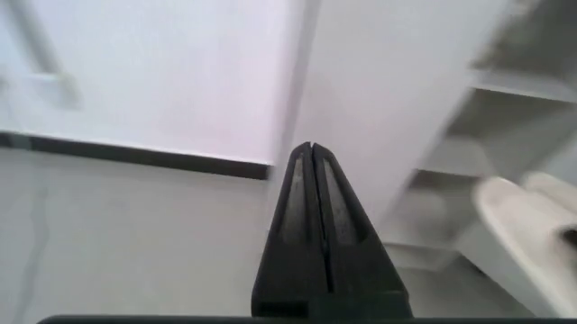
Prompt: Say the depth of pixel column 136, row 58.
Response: 0.662 m

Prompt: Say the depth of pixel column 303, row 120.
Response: 0.449 m

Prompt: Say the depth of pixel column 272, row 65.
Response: 0.662 m

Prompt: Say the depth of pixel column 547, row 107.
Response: 0.488 m

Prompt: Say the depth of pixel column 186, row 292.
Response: 0.728 m

